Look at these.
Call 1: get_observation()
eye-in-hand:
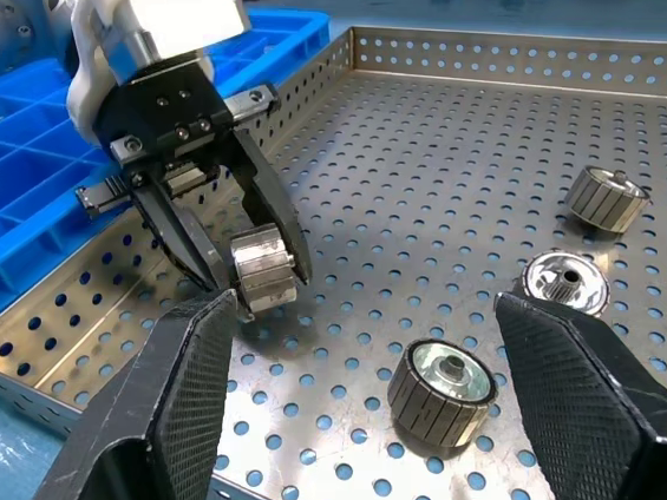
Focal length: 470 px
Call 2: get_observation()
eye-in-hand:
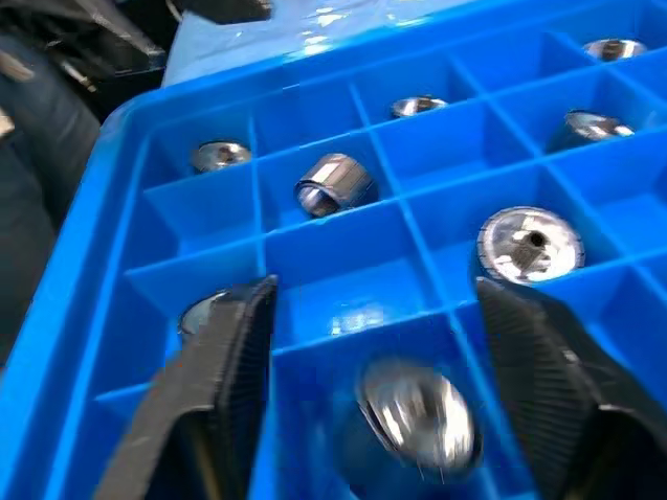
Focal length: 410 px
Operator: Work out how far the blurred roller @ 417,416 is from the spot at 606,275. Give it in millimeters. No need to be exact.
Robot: 74
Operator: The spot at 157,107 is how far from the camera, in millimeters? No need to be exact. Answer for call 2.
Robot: 193
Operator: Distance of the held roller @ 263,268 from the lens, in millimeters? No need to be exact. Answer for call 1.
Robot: 194
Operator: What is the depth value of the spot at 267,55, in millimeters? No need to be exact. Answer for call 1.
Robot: 349
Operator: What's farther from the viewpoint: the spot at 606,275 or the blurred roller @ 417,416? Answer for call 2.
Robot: spot at 606,275
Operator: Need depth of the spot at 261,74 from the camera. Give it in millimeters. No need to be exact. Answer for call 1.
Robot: 330
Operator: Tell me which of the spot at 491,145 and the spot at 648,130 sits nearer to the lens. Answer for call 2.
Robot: spot at 648,130
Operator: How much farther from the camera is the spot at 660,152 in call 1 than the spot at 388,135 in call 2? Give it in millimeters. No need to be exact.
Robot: 129
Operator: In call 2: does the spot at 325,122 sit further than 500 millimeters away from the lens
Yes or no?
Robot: No.
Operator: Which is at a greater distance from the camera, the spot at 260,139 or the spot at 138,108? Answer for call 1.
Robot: spot at 260,139
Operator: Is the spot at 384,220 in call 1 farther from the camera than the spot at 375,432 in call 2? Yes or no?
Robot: Yes.
